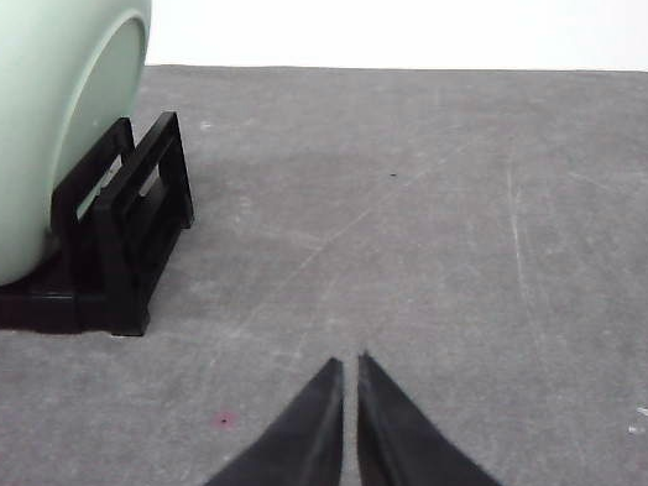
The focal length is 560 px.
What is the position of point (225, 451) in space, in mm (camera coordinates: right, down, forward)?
(-41, 88, 238)

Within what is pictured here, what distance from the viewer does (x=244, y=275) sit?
1.116 feet

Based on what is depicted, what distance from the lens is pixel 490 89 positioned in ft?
2.058

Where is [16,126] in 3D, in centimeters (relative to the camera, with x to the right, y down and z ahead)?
(-11.5, -4.4, 21.6)

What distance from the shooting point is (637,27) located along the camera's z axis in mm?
656

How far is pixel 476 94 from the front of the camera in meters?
0.611

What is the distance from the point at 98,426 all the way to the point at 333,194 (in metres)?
0.233

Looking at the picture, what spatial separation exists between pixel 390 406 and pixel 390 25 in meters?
0.635

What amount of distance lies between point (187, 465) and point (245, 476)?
6.75 inches

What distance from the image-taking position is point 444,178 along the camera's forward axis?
1.456 ft

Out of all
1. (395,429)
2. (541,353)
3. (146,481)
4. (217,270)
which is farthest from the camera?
(217,270)

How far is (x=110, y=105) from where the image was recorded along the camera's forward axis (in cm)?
30.1

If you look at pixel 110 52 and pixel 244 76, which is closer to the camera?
pixel 110 52

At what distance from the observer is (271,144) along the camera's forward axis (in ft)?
1.638

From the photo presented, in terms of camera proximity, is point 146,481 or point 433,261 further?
point 433,261

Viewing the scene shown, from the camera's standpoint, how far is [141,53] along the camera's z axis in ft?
1.055

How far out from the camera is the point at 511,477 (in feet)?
0.737

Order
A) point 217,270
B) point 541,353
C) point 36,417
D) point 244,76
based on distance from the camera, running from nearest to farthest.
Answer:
point 36,417 < point 541,353 < point 217,270 < point 244,76

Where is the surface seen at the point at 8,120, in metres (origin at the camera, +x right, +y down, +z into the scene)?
(-0.116, -0.045, 0.213)

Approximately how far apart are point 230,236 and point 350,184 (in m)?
0.111

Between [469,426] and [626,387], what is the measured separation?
0.083 meters

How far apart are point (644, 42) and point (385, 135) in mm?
392

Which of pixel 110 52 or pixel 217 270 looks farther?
pixel 217 270
